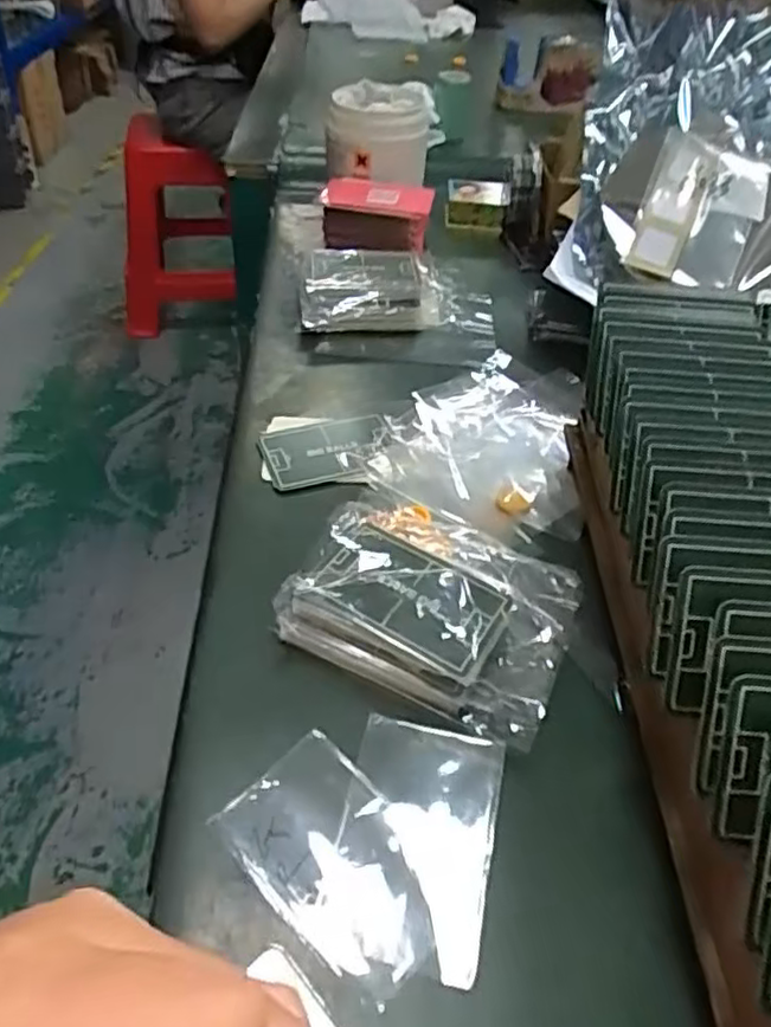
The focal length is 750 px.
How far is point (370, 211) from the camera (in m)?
0.657
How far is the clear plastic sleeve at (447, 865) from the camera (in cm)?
28.9
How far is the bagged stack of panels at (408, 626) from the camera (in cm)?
35.4
